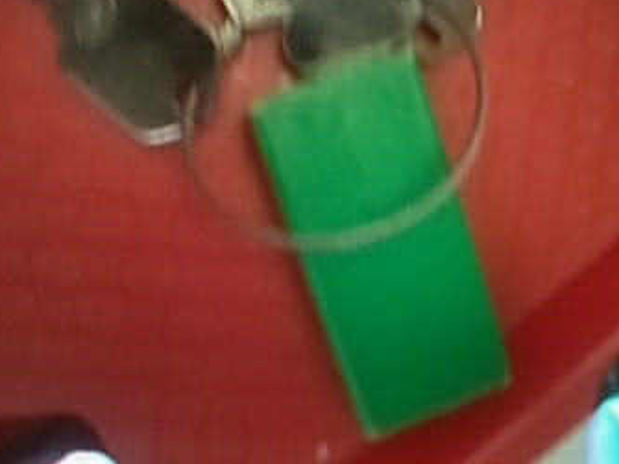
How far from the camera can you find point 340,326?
105 mm

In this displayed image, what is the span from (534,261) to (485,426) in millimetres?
35

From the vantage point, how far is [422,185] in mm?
101

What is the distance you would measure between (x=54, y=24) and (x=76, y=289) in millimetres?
47

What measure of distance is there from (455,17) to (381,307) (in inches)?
2.17

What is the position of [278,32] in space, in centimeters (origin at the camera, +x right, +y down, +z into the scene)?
(-0.6, -3.6, 10.9)

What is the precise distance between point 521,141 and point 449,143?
1.6cm

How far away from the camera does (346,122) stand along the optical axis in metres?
0.099

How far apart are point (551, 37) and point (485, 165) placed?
0.029m

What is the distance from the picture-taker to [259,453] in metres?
0.123

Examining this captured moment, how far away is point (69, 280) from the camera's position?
0.374 ft

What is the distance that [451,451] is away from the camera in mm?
113

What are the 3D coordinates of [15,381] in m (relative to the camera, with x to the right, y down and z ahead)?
(-0.055, 0.028, 0.116)

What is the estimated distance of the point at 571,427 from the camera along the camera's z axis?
11.2cm

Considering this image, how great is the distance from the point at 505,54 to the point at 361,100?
3.8cm

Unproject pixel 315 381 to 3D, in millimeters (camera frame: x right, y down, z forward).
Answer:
(1, 30, 121)

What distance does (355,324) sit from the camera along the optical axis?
0.344ft

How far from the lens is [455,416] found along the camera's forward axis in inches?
4.62
